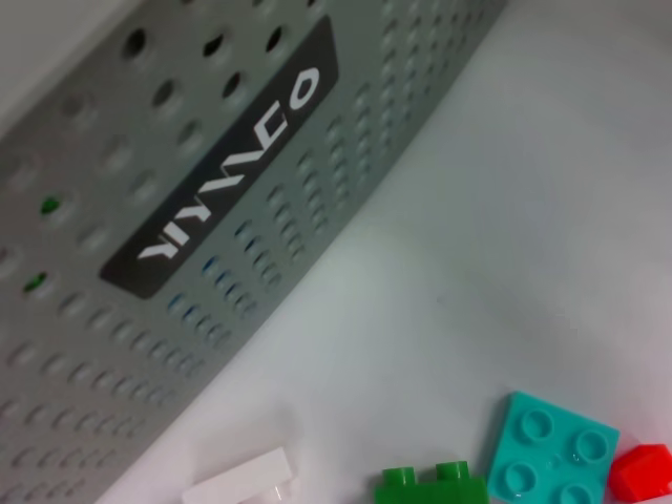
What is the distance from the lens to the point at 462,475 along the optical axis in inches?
7.16

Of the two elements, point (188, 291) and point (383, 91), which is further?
point (383, 91)

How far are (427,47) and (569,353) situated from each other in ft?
0.341

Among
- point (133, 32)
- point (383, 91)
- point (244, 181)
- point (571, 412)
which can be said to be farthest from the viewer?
point (571, 412)

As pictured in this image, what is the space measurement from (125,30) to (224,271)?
2.89 inches

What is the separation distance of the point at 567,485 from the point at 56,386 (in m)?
0.138

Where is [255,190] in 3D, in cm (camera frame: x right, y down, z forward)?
(-1.4, -1.3, 12.6)

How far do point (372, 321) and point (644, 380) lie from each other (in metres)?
0.084

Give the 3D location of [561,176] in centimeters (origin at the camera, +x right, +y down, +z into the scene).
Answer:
(7.8, -2.7, 21.6)

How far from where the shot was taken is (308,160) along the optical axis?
0.141 meters

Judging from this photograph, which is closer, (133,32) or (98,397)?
(133,32)

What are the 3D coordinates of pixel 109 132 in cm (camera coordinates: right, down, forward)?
(-2.8, -1.6, 8.1)

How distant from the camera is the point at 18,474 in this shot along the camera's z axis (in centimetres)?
12.6

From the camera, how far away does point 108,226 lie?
9.4 cm

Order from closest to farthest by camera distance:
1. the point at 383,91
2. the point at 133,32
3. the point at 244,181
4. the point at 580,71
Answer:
the point at 133,32 < the point at 244,181 < the point at 383,91 < the point at 580,71

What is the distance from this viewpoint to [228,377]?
0.669ft

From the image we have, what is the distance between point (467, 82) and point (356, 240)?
0.070 meters

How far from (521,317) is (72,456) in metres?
0.135

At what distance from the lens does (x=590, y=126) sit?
22.0cm

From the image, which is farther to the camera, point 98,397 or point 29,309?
point 98,397

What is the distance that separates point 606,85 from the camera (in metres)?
0.224

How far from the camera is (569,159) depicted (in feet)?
0.714

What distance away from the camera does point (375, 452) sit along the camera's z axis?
19.5 cm
